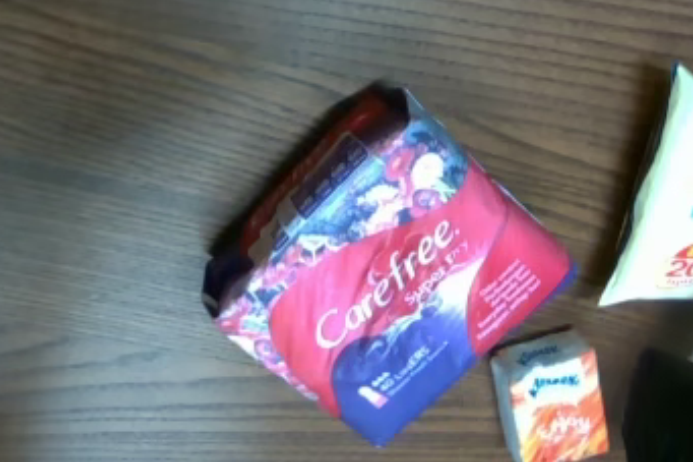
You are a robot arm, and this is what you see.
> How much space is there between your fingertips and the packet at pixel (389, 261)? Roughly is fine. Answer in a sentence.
The separation between the fingertips and the packet at pixel (389, 261) measures 0.19 meters.
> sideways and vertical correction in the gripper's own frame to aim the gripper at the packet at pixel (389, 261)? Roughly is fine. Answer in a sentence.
The alignment correction needed for the packet at pixel (389, 261) in the gripper frame is 0.05 meters right and 0.09 meters down.
